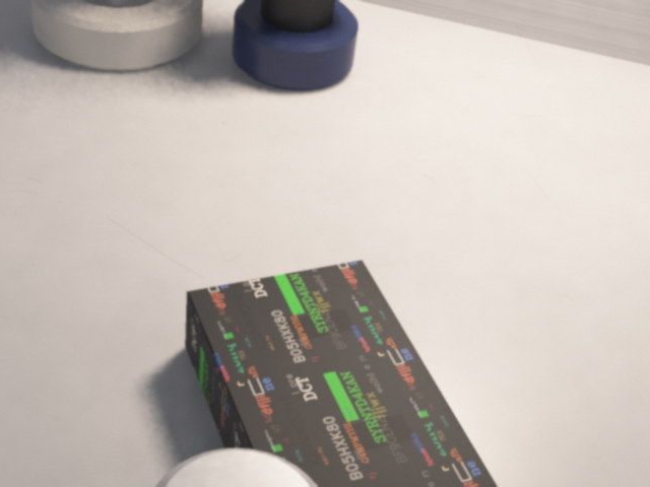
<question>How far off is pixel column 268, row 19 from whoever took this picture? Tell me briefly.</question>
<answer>Close to 27.7 in.</answer>
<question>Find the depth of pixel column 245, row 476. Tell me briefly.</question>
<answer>Looks like 12.2 in.</answer>
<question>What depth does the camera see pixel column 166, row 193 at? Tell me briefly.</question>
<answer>24.3 in or so.</answer>
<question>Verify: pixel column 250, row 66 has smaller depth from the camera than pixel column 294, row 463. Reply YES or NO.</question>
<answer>NO</answer>
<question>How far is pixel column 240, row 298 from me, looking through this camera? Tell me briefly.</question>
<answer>Roughly 19.8 in.</answer>
